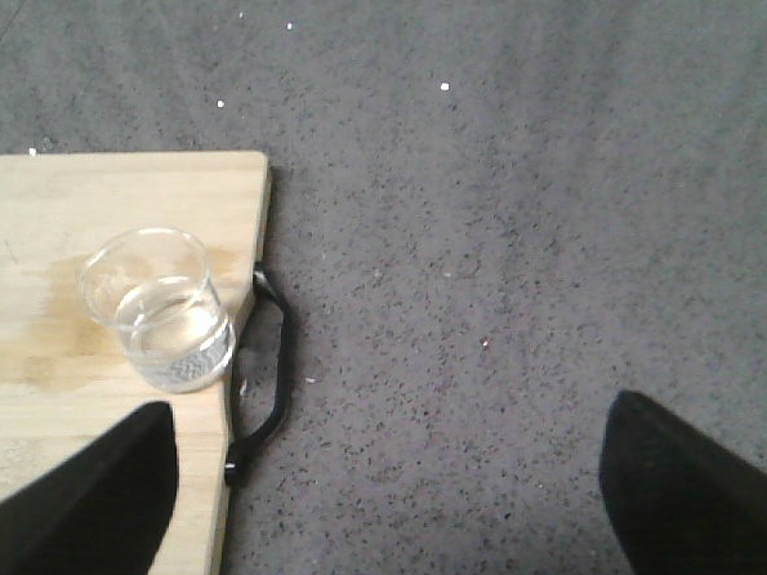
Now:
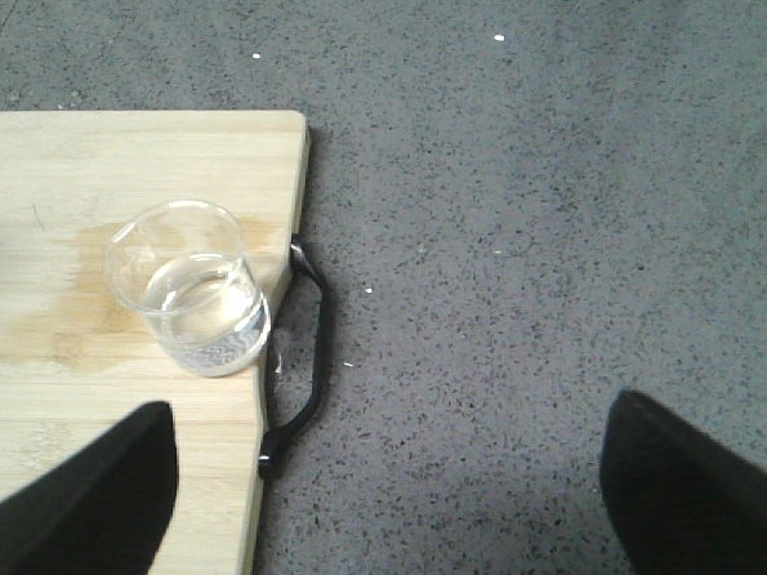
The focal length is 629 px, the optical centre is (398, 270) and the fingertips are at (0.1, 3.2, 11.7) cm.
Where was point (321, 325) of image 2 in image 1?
[284, 344]
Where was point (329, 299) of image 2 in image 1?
[291, 321]
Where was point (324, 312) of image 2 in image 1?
[286, 333]
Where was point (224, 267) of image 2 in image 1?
[190, 290]
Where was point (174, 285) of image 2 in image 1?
[143, 307]
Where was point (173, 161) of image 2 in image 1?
[141, 198]
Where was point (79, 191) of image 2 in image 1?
[50, 227]
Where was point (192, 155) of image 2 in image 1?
[160, 192]
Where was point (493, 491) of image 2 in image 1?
[446, 490]
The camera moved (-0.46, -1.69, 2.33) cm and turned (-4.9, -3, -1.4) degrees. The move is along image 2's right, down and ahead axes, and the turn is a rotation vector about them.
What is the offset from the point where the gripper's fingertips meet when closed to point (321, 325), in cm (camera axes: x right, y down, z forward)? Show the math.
Same point in image 1: (284, 344)
Lens distortion: small
Corrected for the turn = (284, 344) rotated by (4.9, 3, 1.4) degrees = (317, 287)
Disparity in y = 287 − 325 = -38 px
Pixels from centre = 287 − 270 = 17 px
Depth = (focal length × move down − pixels from centre × move ahead) / disparity = (629 × (-1.69) − 17 × 2.33) / (-38) = (-1063.01 − 39.61) / (-38) = -1102.62 / (-38) = 29.0 cm
Right of the camera = (x − centre x) × depth / focal length = (321 − 398) × 29.0 / 629 = -3.6 cm
Down from the camera = (y − centre y) × depth / focal length = (325 − 270) × 29.0 / 629 = 2.5 cm
From the fingertips = (right, down, depth) − fingertips = (-3.6, 2.5, 29.0) − (0.1, 3.2, 11.7) = (-3.7, -0.7, 17.3) cm
If I closed now, would that point be between the fingertips? no
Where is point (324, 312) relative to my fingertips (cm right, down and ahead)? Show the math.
Same point in image 1: (286, 333)
Lens distortion: small
Corrected for the turn = (286, 333) rotated by (4.9, 3, 1.4) degrees = (319, 276)
Disparity in y = 276 − 312 = -36 px
Pixels from centre = 276 − 270 = 6 px
Depth = (focal length × move down − pixels from centre × move ahead) / disparity = (629 × (-1.69) − 6 × 2.33) / (-36) = (-1063.01 − 13.98) / (-36) = -1076.99 / (-36) = 29.9 cm
Right of the camera = (x − centre x) × depth / focal length = (324 − 398) × 29.9 / 629 = -3.5 cm
Down from the camera = (y − centre y) × depth / focal length = (312 − 270) × 29.9 / 629 = 2.0 cm
From the fingertips = (right, down, depth) − fingertips = (-3.5, 2.0, 29.9) − (0.1, 3.2, 11.7) = (-3.6, -1.2, 18.2) cm
If I closed now, would that point be between the fingertips? no
